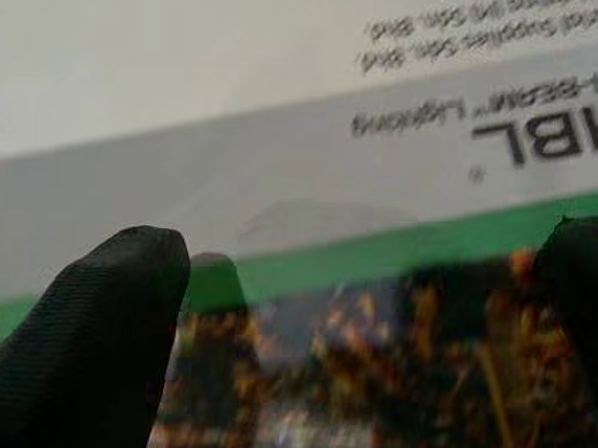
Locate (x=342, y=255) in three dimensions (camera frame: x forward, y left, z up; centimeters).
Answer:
(12.1, -0.9, -0.7)

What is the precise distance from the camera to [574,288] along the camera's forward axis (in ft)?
0.291

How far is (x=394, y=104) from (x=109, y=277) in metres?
0.076

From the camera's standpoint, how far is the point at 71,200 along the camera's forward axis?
13.9cm

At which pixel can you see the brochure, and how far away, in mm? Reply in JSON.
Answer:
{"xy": [301, 29], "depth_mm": 135}

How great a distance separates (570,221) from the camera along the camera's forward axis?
0.095 meters

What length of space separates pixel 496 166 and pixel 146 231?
7.2 cm

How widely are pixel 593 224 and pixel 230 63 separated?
0.088 m

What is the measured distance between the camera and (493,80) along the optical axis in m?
0.123

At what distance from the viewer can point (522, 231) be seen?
114 millimetres

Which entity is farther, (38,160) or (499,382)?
(38,160)

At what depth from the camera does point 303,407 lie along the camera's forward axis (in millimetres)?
117

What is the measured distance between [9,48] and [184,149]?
0.060 m

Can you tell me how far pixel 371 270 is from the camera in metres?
0.119

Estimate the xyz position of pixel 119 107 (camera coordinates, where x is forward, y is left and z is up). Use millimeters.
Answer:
(140, 44, 29)

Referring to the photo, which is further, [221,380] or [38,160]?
[38,160]

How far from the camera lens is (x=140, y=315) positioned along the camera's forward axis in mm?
79

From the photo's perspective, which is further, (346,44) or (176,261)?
(346,44)
